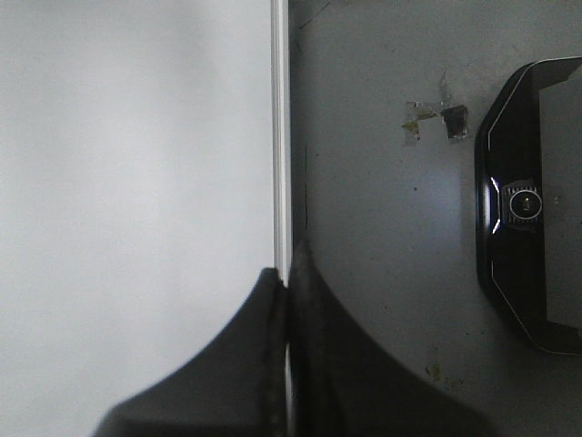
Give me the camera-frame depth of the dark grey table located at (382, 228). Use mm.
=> 982mm
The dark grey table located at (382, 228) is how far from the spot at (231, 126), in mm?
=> 705mm
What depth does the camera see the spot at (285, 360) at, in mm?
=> 87mm
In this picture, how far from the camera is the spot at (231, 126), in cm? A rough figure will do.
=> 33cm
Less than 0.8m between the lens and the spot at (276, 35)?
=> yes
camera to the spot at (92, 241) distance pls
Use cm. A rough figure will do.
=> 27cm
